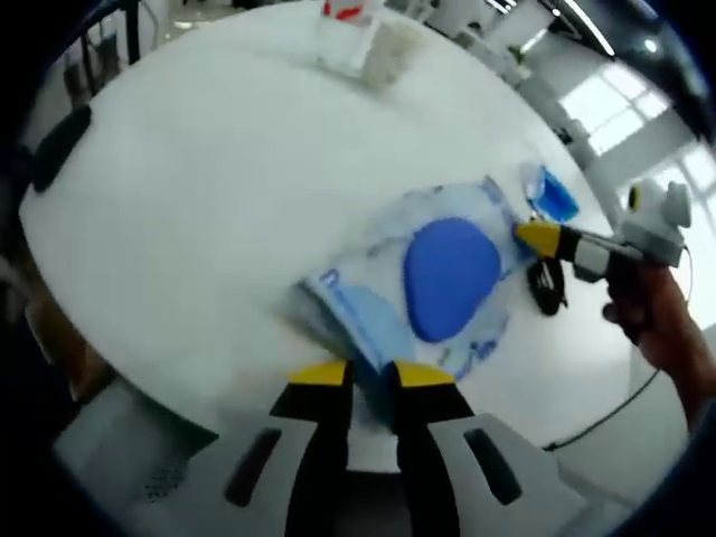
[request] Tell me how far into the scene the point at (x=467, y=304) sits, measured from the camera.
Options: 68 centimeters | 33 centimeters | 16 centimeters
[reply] 16 centimeters
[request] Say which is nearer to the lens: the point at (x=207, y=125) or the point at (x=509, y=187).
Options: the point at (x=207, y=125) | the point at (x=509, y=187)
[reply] the point at (x=207, y=125)
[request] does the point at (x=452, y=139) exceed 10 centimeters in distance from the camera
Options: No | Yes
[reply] Yes
